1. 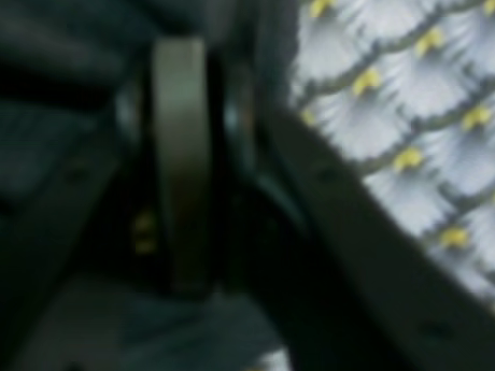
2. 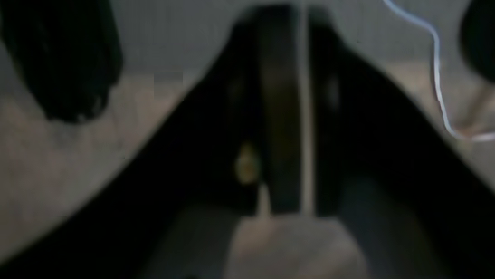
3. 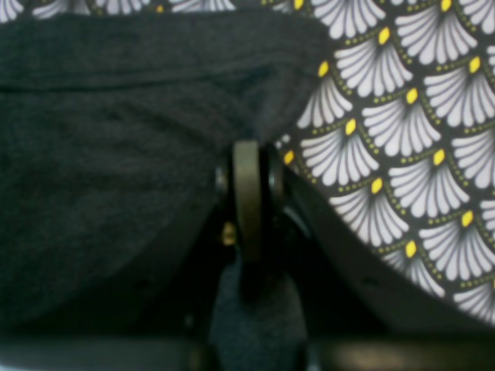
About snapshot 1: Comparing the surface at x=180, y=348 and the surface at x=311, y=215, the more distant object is the surface at x=180, y=348.
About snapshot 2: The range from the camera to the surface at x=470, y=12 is 0.612 m.
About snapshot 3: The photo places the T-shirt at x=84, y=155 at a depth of 0.121 m.
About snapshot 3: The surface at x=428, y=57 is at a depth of 0.111 m.
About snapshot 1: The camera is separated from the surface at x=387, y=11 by 0.186 m.
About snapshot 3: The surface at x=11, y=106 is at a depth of 0.123 m.
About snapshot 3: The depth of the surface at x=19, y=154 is 0.122 m.
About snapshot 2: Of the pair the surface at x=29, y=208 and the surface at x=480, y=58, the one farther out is the surface at x=29, y=208.
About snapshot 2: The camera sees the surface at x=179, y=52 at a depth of 0.633 m.
